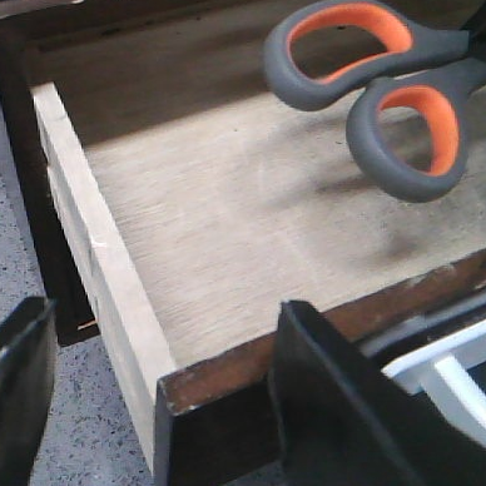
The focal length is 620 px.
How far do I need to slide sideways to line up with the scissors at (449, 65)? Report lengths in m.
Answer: right: 0.105 m
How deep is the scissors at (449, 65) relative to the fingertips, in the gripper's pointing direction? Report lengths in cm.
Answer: 12.7 cm
